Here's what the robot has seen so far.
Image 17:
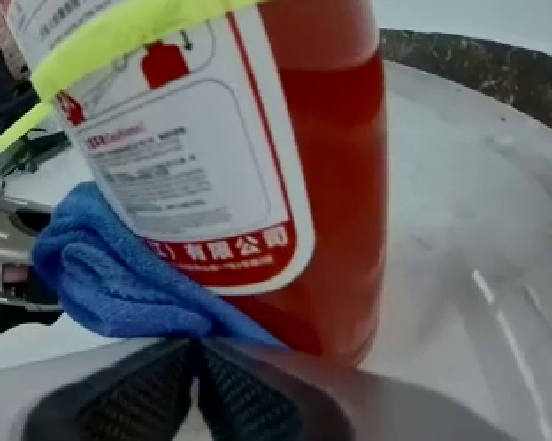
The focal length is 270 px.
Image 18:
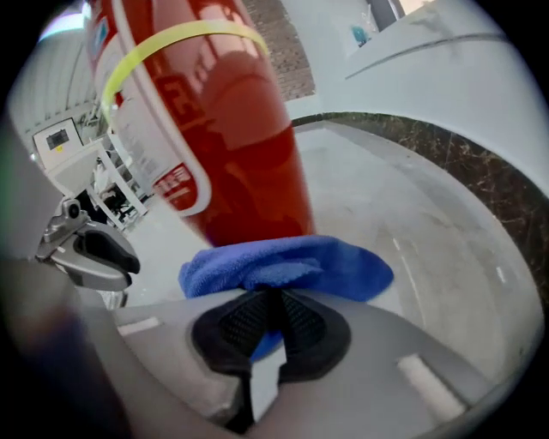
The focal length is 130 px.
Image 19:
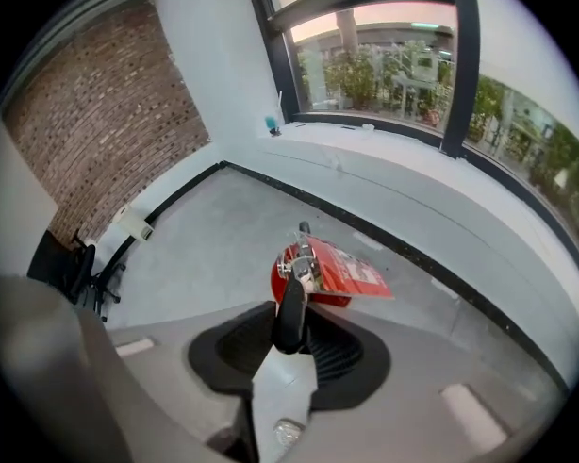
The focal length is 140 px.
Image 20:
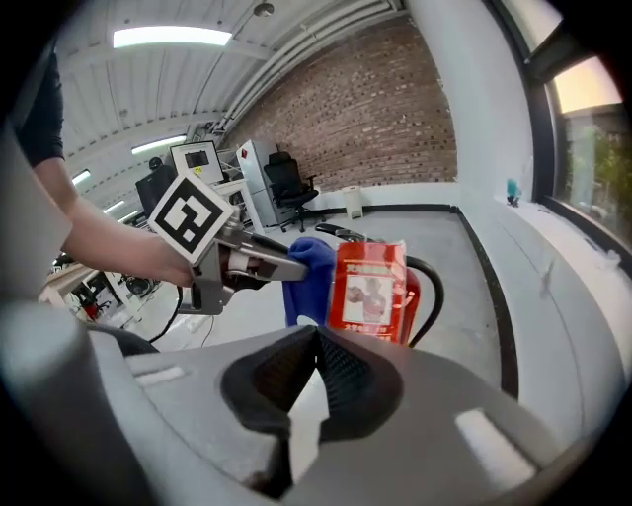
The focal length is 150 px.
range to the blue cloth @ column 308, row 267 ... 191 millimetres
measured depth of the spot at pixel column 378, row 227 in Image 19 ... 564 millimetres
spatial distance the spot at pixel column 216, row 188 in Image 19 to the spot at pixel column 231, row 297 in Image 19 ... 1163 millimetres
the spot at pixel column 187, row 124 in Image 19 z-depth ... 1179 millimetres
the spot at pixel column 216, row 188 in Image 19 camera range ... 1352 millimetres
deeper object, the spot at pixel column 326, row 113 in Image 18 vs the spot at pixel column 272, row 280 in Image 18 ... the spot at pixel column 326, row 113 in Image 18
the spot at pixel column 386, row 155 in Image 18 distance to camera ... 267 millimetres
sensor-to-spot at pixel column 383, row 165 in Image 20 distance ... 1668 millimetres
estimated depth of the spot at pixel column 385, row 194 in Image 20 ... 1817 millimetres
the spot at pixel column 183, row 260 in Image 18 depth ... 220 millimetres
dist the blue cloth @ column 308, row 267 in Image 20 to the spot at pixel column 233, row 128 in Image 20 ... 4527 millimetres
